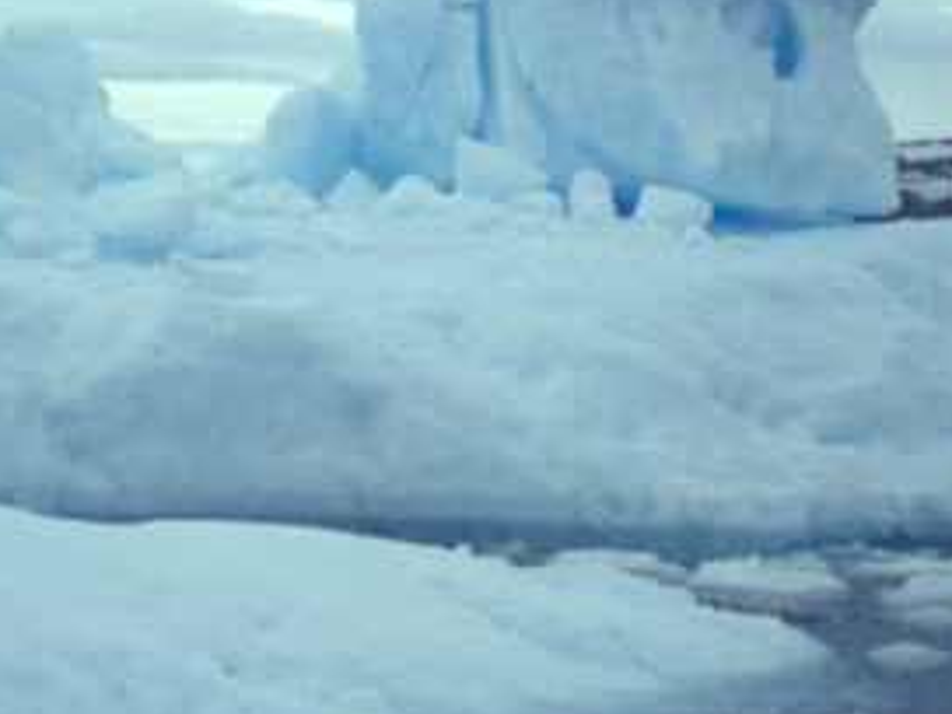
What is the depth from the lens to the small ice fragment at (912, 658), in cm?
797.9
